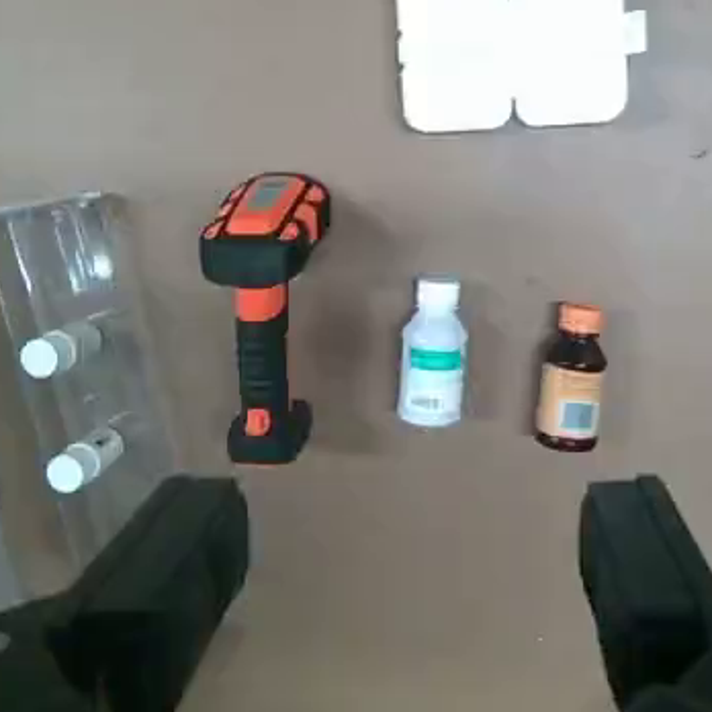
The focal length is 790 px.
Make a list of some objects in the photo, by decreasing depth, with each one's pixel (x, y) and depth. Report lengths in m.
small white-capped vial: [78, 465], 0.550 m
small white-capped vial: [50, 354], 0.538 m
white plastic bottle: [434, 340], 0.538 m
brown bottle: [567, 414], 0.537 m
orange black power drill: [264, 232], 0.469 m

